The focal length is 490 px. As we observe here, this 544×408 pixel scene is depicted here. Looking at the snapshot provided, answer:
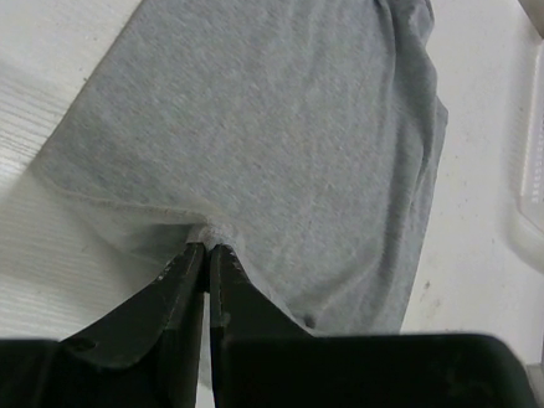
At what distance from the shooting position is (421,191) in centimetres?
49.5

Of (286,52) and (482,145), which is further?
(482,145)

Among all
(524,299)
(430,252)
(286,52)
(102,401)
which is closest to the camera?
(102,401)

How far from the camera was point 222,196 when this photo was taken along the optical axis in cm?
30.1

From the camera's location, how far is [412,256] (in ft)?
1.564

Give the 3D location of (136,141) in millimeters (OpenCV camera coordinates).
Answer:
(-77, -35, 268)

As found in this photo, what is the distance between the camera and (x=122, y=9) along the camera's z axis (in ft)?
0.871

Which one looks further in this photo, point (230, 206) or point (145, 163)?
point (230, 206)

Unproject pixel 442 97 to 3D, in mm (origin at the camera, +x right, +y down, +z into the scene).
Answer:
(182, -115, 537)

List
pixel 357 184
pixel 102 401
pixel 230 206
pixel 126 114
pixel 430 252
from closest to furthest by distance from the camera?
1. pixel 102 401
2. pixel 126 114
3. pixel 230 206
4. pixel 357 184
5. pixel 430 252

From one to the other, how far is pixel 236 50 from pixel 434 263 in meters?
0.324

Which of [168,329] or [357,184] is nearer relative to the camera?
[168,329]

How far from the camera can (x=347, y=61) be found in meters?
0.402

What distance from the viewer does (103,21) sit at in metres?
0.258

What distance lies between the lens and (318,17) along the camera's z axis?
15.18 inches

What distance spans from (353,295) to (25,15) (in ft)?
0.980

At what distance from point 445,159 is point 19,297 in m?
0.453

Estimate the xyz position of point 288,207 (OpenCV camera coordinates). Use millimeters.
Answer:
(11, 3, 341)

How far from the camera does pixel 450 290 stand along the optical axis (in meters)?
0.553

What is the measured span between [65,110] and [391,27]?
0.325 meters

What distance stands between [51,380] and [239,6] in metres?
0.329

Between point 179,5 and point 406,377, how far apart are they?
30.1 centimetres

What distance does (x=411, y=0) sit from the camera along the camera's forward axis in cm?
44.3
